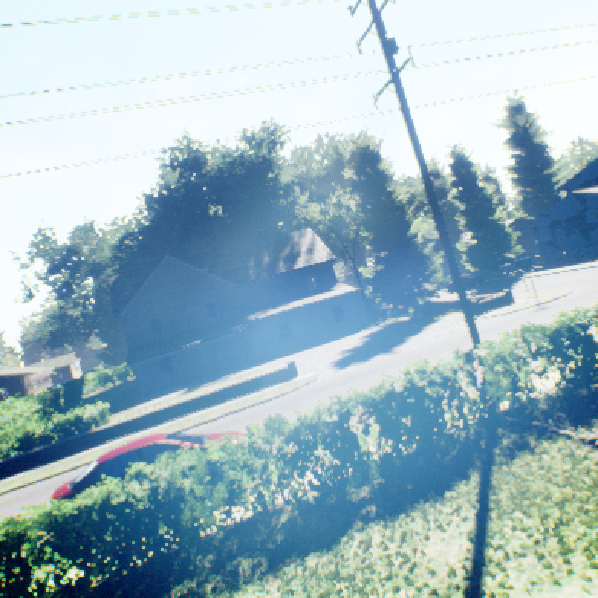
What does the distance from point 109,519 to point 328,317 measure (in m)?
34.8

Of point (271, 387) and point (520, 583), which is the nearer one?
point (520, 583)

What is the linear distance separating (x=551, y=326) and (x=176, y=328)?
37.0 metres

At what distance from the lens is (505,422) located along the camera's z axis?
10649 mm

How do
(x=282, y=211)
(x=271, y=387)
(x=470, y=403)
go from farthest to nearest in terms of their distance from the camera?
(x=282, y=211)
(x=271, y=387)
(x=470, y=403)

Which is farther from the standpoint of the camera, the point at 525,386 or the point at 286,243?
the point at 286,243

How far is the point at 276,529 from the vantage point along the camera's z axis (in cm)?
952

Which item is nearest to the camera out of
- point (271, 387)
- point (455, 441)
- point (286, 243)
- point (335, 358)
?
point (455, 441)

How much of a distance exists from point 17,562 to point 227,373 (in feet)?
100

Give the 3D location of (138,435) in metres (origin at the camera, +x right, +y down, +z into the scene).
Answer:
(-7.34, 6.16, 23.28)

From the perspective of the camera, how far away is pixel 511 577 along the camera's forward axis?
245 inches

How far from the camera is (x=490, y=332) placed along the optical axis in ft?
75.1

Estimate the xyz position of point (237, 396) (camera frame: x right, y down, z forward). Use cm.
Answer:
(-310, 492, 2565)

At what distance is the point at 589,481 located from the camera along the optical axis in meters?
7.66

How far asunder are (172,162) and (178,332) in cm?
2791

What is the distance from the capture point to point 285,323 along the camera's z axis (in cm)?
4224

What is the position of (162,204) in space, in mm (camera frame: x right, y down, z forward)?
(-18177, -12904, 65486)

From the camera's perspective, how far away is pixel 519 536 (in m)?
6.90

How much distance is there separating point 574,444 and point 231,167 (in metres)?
59.9

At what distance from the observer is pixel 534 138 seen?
74244mm

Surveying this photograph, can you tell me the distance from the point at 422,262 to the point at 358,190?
25.7ft

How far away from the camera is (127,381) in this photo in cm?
6521

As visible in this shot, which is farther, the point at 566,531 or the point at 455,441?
the point at 455,441
